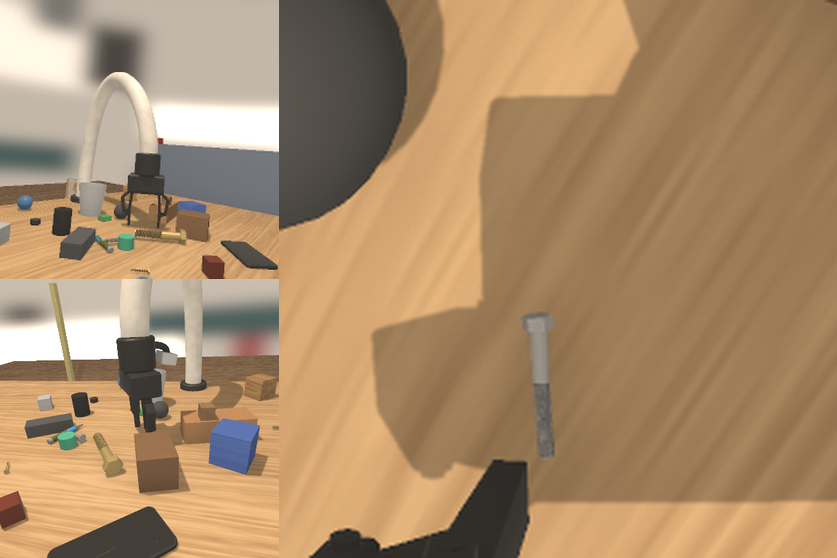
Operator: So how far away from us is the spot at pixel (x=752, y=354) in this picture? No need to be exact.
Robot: Relative to the camera, the spot at pixel (x=752, y=354) sits at a depth of 0.15m.
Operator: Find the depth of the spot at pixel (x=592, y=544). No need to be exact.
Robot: The distance from the camera to the spot at pixel (x=592, y=544) is 0.16m.
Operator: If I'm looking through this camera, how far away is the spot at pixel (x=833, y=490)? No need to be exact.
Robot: The camera sees the spot at pixel (x=833, y=490) at a depth of 0.15m.
